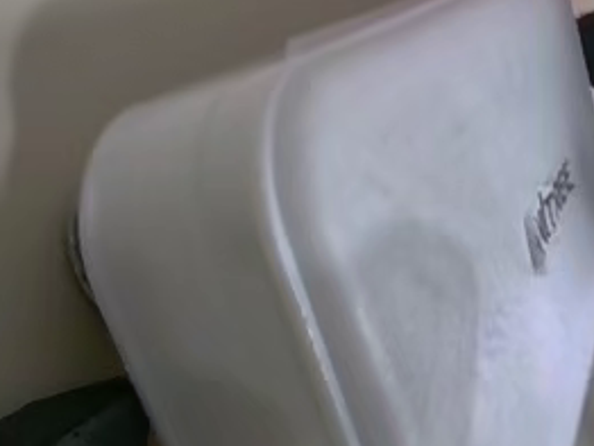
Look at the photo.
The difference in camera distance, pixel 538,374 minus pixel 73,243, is 34 mm.
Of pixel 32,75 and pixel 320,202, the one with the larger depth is pixel 32,75.
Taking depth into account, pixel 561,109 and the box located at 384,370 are 111 mm apart.
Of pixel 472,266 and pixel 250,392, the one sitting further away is pixel 472,266.
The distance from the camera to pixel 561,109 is 177 mm.
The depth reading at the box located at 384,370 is 82 mm.
